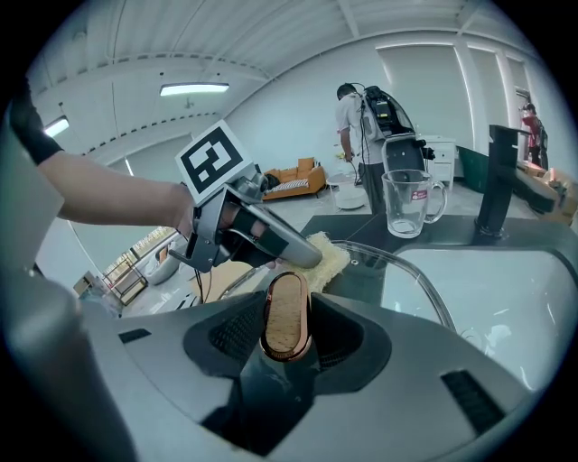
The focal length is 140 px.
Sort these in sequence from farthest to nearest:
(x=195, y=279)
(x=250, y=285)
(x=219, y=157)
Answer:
(x=195, y=279)
(x=250, y=285)
(x=219, y=157)

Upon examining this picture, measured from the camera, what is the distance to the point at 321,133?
231.1 cm

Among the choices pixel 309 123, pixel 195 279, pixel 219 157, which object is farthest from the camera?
pixel 309 123

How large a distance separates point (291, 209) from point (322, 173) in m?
1.066

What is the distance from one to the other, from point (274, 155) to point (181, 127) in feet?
8.250

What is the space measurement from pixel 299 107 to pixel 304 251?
10.469 ft

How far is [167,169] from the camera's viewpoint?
2478 mm

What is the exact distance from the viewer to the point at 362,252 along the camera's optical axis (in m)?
0.203

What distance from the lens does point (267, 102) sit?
7.768ft

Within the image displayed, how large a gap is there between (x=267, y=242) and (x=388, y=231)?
228 millimetres

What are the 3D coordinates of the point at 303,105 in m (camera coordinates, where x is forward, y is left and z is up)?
(2.126, -0.299, 2.416)

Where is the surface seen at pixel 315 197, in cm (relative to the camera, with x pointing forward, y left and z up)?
(271.9, -55.2, 63.8)

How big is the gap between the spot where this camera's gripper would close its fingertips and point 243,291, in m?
0.140

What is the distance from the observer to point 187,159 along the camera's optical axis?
0.108 meters

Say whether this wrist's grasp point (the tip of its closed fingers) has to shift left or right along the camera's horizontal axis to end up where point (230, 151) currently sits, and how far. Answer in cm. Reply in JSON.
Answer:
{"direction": "left", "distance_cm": 4.6}

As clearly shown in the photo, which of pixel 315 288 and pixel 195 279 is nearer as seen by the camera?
pixel 315 288

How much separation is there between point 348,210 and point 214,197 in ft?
6.490

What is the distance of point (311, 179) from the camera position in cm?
246.7

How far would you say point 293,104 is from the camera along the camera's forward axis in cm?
220.0

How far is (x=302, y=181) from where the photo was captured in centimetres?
256.9

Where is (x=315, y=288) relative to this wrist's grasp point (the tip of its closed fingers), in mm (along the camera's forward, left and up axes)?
(43, -38, -17)

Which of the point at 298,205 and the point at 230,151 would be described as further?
the point at 298,205

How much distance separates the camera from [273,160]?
3199mm

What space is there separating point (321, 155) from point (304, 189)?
0.852 m

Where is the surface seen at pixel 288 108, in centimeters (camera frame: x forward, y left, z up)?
(229.2, 0.1, 248.0)

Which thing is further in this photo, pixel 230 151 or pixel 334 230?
pixel 334 230

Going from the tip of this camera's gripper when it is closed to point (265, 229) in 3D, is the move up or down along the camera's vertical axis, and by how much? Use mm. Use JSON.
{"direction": "up", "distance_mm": 52}
